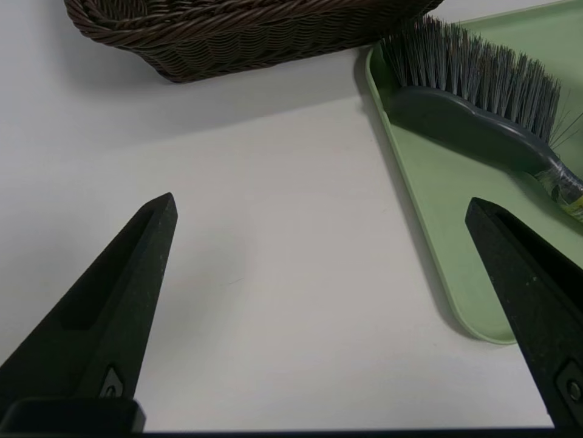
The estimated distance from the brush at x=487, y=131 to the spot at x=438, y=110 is 4 centimeters.
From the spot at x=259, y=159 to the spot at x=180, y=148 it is 7 centimeters.
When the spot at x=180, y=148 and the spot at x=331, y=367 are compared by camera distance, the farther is the spot at x=180, y=148.
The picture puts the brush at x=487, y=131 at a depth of 29 centimeters.
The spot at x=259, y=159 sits 32 centimeters from the camera.
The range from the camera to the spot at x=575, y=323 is 8 centimeters.
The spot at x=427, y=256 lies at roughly 30 centimeters from the camera.
